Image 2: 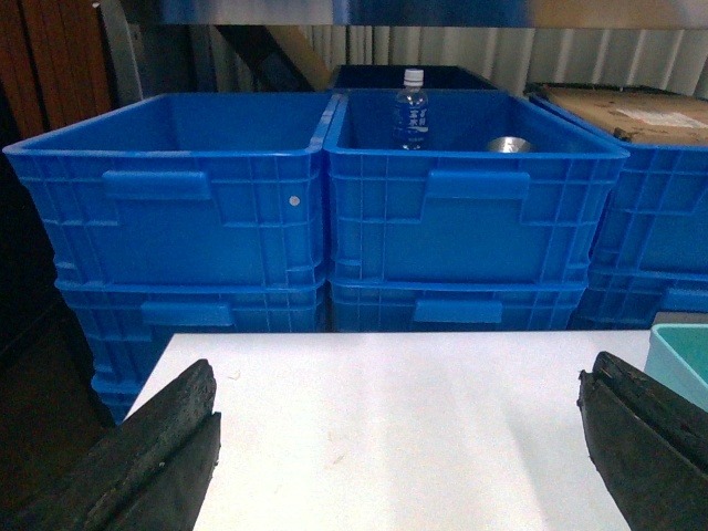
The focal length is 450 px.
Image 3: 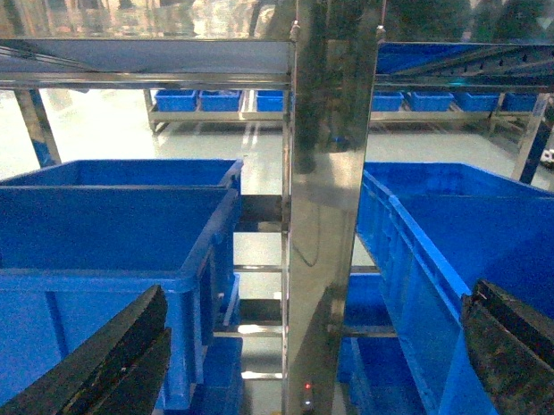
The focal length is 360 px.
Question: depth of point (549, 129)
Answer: 89.0 cm

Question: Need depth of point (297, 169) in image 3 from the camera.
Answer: 18.8 cm

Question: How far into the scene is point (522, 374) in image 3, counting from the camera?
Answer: 7.7 cm

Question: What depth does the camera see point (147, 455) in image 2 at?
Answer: 7.5 cm

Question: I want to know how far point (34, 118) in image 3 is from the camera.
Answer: 91.9 cm

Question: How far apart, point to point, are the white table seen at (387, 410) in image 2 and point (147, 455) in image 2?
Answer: 36.8 cm

